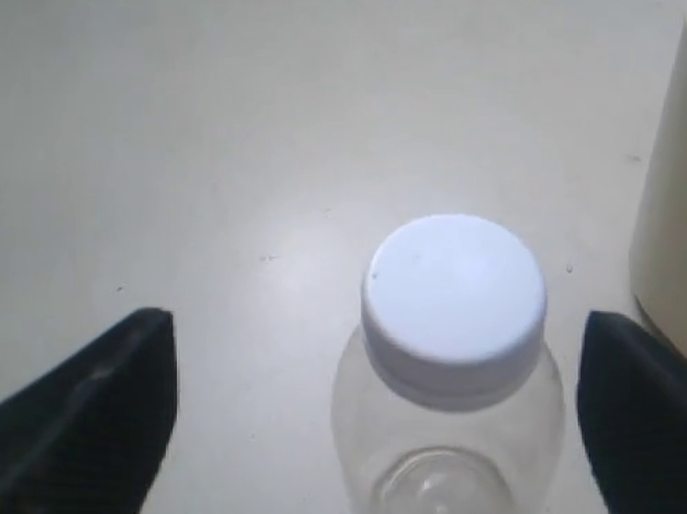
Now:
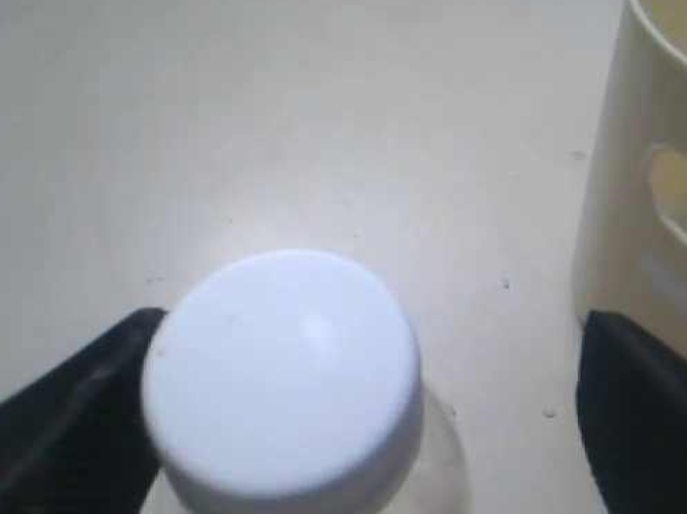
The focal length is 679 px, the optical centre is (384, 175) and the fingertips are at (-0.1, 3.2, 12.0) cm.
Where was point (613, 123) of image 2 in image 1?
[671, 129]
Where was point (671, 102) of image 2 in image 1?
out of view
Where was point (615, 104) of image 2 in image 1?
[673, 113]
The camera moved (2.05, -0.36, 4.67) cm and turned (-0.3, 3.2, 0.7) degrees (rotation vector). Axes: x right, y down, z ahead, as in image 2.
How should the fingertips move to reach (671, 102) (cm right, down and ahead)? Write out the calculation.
Match in image 1: out of view, so can't triangulate
Depth by eye ≈ 17.3 cm
Right of the camera = (x - centre x) * depth / focal length = (671 - 384) * 17.3 / 679 = 7.3 cm
Down from the camera = (y - centre y) * depth / focal length = (102 - 175) * 17.3 / 679 = -1.9 cm
From the fingertips = (right, down, depth) - fingertips = (7.3, -1.9, 17.3) - (-0.1, 3.2, 12.0) = (7.4, -5.1, 5.3) cm
Between the fingers? no
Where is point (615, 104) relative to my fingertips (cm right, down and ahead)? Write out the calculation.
Match in image 1: (673, 113)
Lens distortion: small, but there's too little parallax to triangulate reliably
Depth by eye ≈ 20.1 cm
Right of the camera = (x - centre x) * depth / focal length = (615 - 384) * 20.1 / 679 = 6.8 cm
Down from the camera = (y - centre y) * depth / focal length = (104 - 175) * 20.1 / 679 = -2.1 cm
From the fingertips = (right, down, depth) - fingertips = (6.8, -2.1, 20.1) - (-0.1, 3.2, 12.0) = (6.9, -5.3, 8.1) cm
Between the fingers? no
